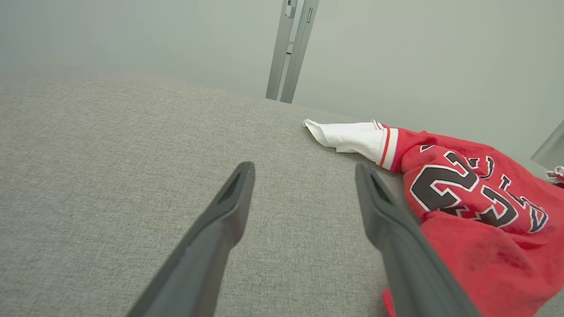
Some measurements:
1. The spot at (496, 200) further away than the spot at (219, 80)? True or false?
false
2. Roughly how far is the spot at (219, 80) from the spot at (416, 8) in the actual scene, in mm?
Just about 542 mm.
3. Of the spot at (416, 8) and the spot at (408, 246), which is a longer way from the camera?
It's the spot at (416, 8).
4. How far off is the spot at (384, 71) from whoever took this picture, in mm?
The camera is 696 mm from the spot at (384, 71).
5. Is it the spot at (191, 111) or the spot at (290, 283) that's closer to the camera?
Looks like the spot at (290, 283).
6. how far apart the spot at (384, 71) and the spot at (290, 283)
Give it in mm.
677 mm or so.
